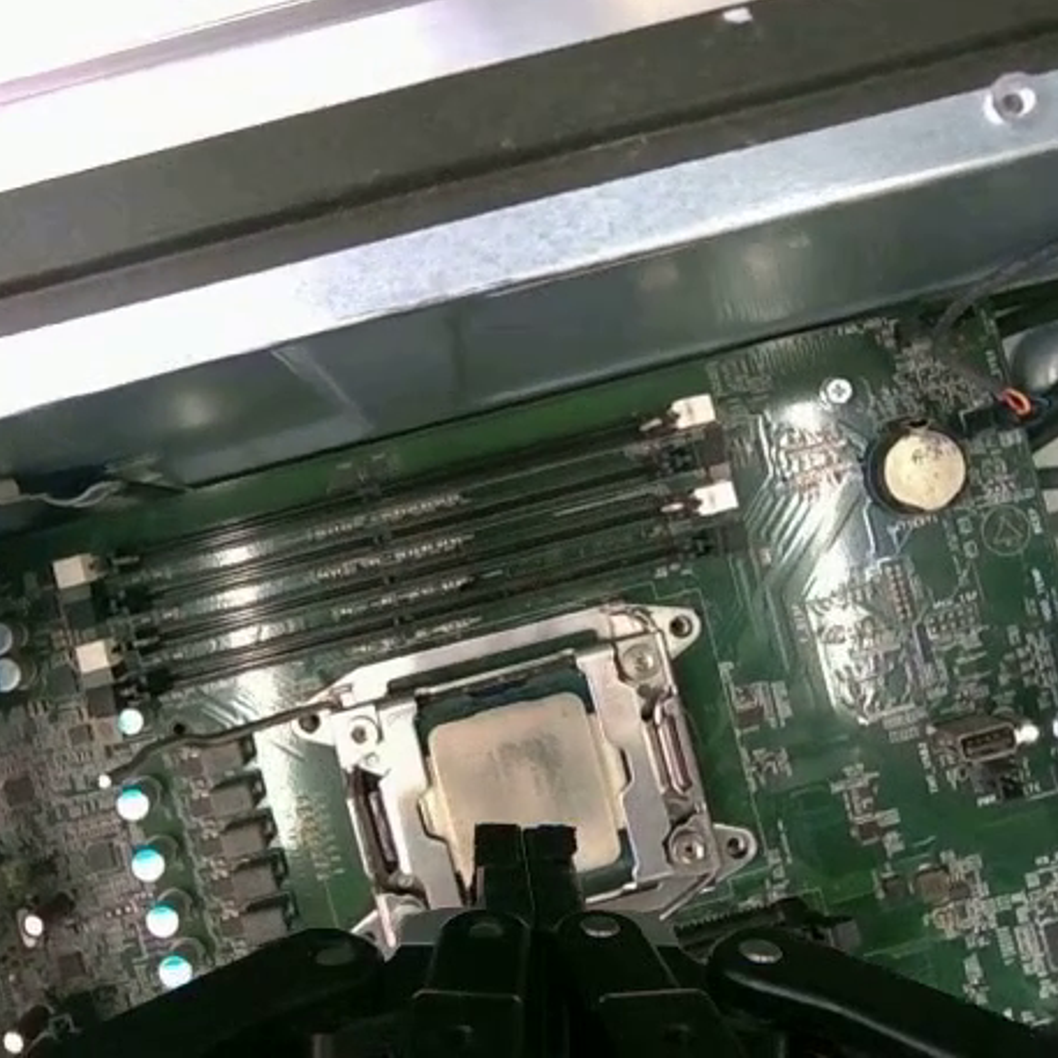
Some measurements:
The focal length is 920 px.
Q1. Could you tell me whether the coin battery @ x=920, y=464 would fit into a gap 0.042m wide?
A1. yes

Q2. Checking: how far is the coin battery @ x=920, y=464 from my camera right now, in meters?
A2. I'd say 0.221m.

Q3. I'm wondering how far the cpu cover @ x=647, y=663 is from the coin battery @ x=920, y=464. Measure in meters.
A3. Roughly 0.082m.

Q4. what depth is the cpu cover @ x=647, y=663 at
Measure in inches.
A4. The depth is 8.6in.

